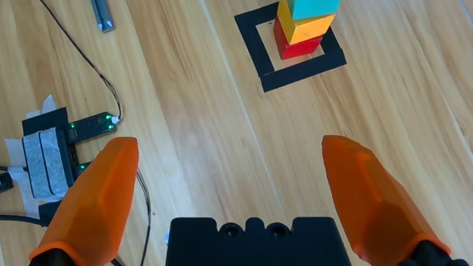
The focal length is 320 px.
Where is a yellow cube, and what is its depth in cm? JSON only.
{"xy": [299, 31], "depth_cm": 31.4}
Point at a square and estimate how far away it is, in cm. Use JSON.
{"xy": [273, 79], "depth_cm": 37.7}
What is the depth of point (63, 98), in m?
0.386
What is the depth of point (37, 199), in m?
0.367
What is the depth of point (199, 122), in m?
0.374
